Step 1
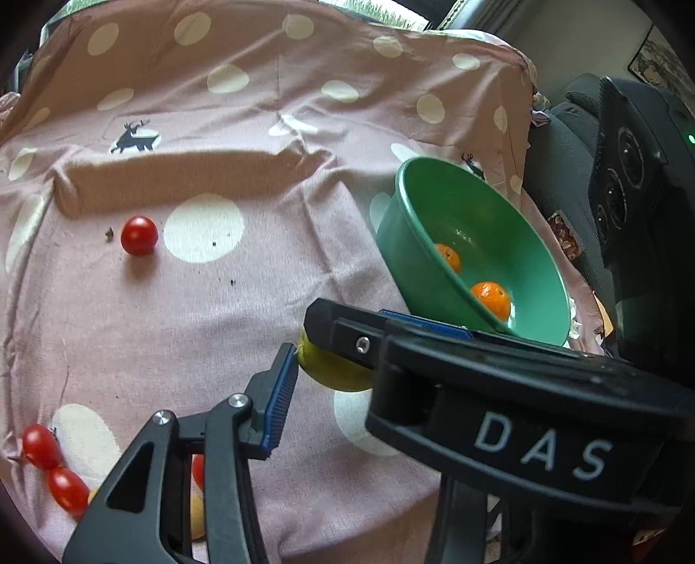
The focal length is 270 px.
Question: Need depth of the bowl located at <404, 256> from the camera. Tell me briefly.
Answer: About 165 mm from the camera.

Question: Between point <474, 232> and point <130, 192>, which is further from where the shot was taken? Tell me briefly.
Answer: My answer is point <474, 232>.

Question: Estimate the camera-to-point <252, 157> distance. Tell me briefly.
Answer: That's 205 mm.

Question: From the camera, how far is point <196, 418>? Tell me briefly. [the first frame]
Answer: The depth is 71 mm.

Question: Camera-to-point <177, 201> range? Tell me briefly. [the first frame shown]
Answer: About 183 mm.

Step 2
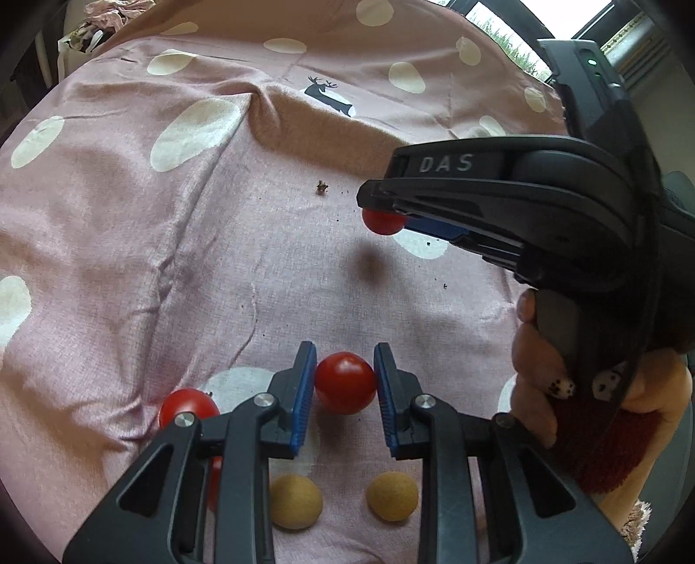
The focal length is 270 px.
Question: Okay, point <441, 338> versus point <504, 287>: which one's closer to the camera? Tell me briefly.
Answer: Point <441, 338> is nearer.

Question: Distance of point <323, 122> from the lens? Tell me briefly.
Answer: Somewhere near 179 mm.

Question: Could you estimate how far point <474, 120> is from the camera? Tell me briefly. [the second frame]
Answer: Looks like 367 mm.

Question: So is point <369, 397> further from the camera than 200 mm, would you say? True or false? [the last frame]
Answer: false

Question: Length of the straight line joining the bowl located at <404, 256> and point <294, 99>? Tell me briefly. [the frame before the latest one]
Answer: Somewhere around 337 mm.

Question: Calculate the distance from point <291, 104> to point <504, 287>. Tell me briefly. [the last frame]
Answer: Just about 232 mm.

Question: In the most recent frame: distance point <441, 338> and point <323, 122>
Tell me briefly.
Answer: Around 182 mm.

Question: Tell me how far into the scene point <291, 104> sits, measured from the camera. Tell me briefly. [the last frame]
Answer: About 167 mm from the camera.

